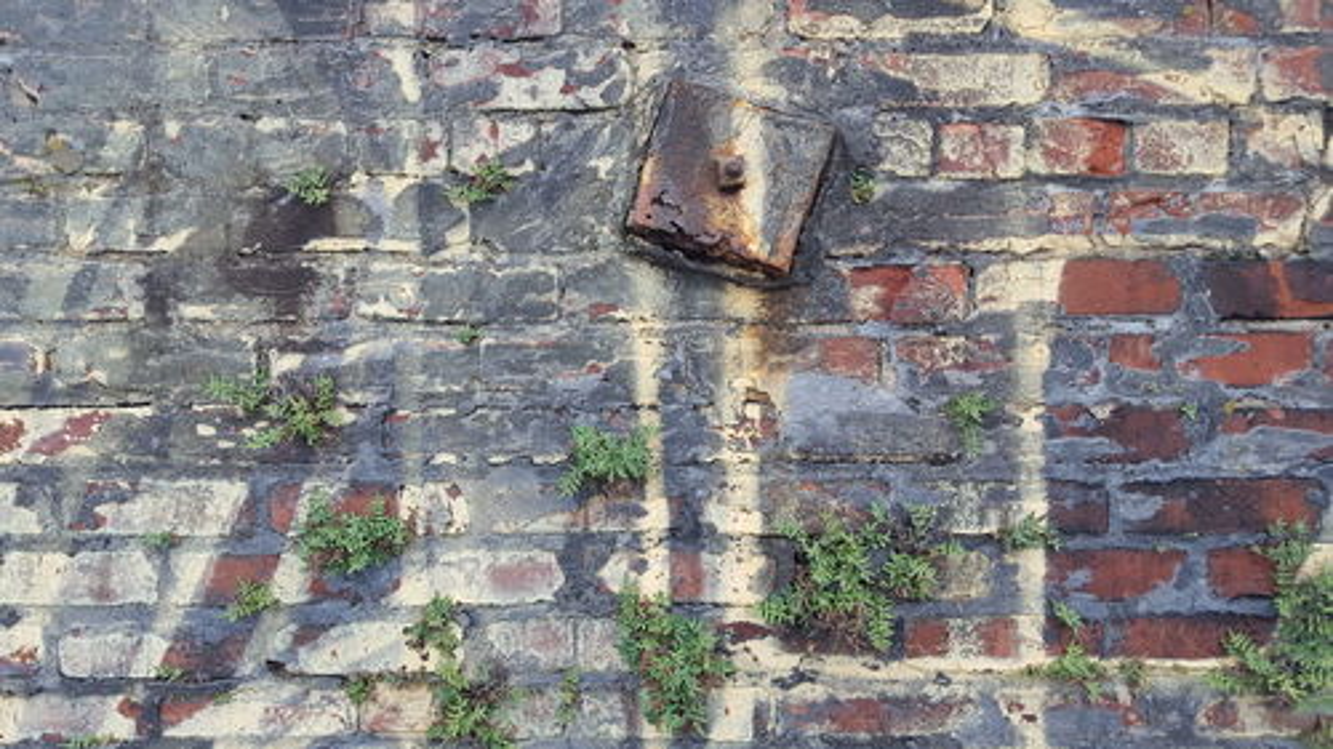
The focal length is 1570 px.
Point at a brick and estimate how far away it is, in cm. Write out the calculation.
Position in the image: (1161, 81)
Endpoints: (1051, 86), (1254, 75)
Size in pixels = √((1254 − 1051)² + (86 − 75)²) = 203 px
Real size ≈ 21.6 cm
Distance = focal length × real size ÷ size in pixels = 1570 × 21.6 ÷ 203 = 167.1 cm
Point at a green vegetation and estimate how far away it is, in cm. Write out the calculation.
Position in the image: (859, 574)
Endpoints: (763, 617), (942, 534)
Size in pixels = √((942 − 763)² + (617 − 534)²) = 197 px
Real size ≈ 21.4 cm
Distance = focal length × real size ÷ size in pixels = 1570 × 21.4 ÷ 197 = 170.5 cm
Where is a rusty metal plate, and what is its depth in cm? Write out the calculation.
Position in the image: (729, 179)
Endpoints: (646, 161), (814, 198)
Size in pixels = √((814 − 646)² + (198 − 161)²) = 172 px
Real size ≈ 18.4 cm
Distance = focal length × real size ÷ size in pixels = 1570 × 18.4 ÷ 172 = 168.0 cm
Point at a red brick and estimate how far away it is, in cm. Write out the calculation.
Position in the image: (1225, 505)
Endpoints: (1126, 523), (1313, 502)
Size in pixels = √((1313 − 1126)² + (523 − 502)²) = 188 px
Real size ≈ 20.5 cm
Distance = focal length × real size ÷ size in pixels = 1570 × 20.5 ÷ 188 = 171.2 cm
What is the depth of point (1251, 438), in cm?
170.6
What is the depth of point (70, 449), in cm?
172.1
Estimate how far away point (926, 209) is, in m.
1.69
